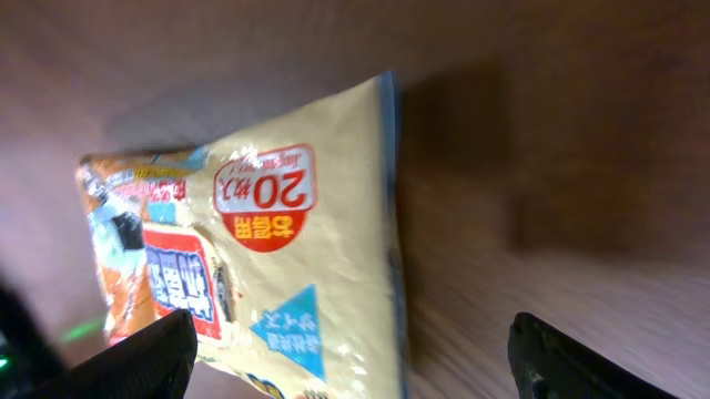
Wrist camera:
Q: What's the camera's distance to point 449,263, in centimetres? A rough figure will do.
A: 13 cm
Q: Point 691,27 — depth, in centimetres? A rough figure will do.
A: 9 cm
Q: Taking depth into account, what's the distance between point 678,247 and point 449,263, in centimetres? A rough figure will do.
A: 6 cm
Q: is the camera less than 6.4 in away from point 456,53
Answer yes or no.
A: yes
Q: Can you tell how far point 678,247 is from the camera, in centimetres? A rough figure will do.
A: 10 cm
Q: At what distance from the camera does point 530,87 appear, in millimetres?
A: 107 mm
